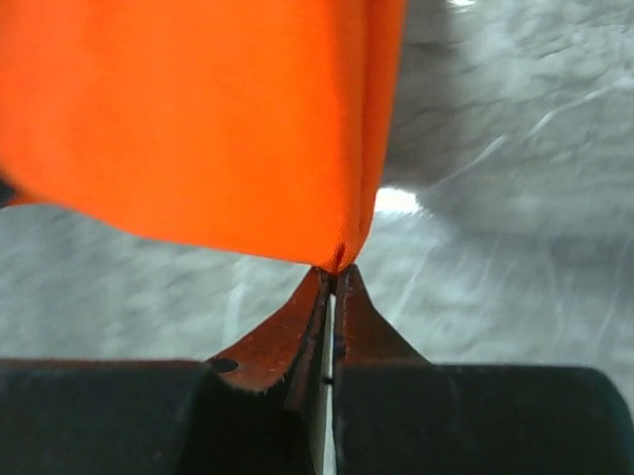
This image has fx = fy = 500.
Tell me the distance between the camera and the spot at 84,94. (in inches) 8.0 in
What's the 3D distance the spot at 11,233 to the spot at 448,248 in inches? 10.8 in
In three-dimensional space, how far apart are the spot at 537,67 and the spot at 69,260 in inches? 10.6 in
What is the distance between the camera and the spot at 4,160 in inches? 9.3 in
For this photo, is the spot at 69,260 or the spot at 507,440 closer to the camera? the spot at 507,440
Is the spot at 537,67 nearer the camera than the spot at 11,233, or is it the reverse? the spot at 537,67
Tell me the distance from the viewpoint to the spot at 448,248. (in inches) 6.8 in
